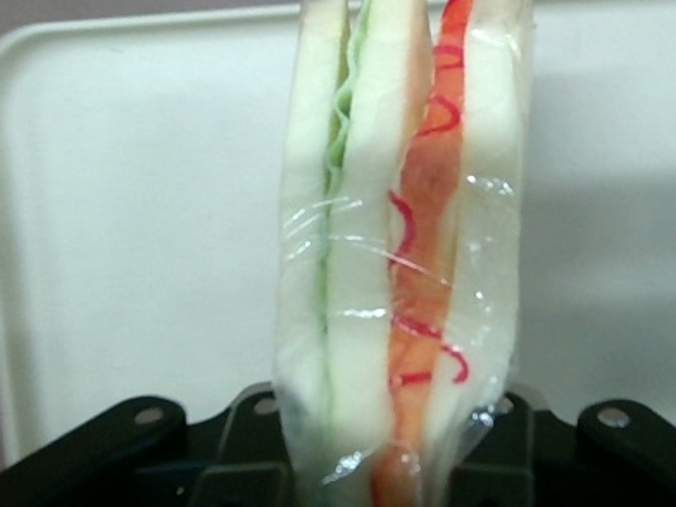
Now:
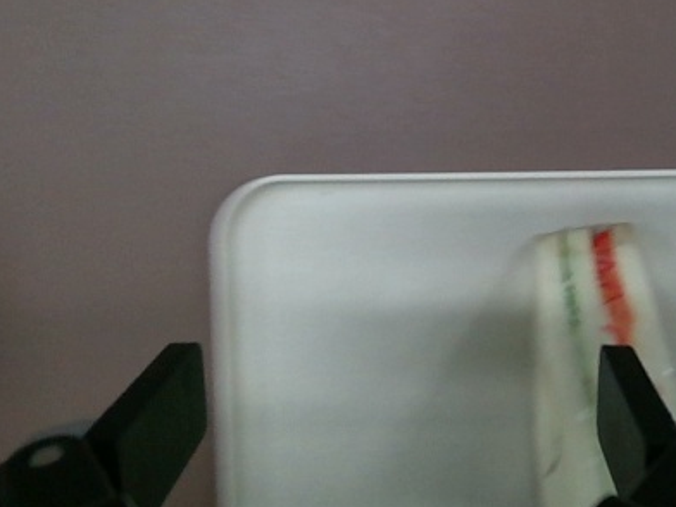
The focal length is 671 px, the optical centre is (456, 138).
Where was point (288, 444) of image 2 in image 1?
[90, 373]
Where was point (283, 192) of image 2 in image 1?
[56, 46]
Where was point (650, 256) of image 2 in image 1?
[544, 104]
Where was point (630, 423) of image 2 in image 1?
on the gripper
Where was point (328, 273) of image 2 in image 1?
[122, 149]
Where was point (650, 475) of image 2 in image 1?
on the gripper
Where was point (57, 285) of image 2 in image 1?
out of view
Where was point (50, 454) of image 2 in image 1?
on the gripper
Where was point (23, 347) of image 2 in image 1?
out of view
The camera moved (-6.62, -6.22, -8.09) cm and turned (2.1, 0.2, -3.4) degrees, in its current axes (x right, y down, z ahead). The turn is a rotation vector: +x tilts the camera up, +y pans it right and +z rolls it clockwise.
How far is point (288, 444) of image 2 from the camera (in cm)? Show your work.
Same point in image 1: (90, 373)
Lens distortion: small
Corrected for the turn = (90, 373) rotated by (-2.1, -0.2, 3.4) degrees = (68, 379)
Disparity in x = 68 − 288 = -220 px
Pixels from centre = 68 − 456 = -388 px
Depth = (focal length × move right − pixels from centre × move ahead) / disparity = (671 × (-6.62) − (-388) × (-8.09)) / (-220) = (-4442.02 − 3138.92) / (-220) = -7580.94 / (-220) = 34.5 cm
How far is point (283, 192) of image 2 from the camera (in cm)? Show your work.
Same point in image 1: (56, 46)
Lens distortion: small
Corrected for the turn = (56, 46) rotated by (-2.1, -0.2, 3.4) degrees = (60, 47)
Disparity in x = 60 − 283 = -223 px
Pixels from centre = 60 − 456 = -396 px
Depth = (focal length × move right − pixels from centre × move ahead) / disparity = (671 × (-6.62) − (-396) × (-8.09)) / (-223) = (-4442.02 − 3203.64) / (-223) = -7645.66 / (-223) = 34.3 cm
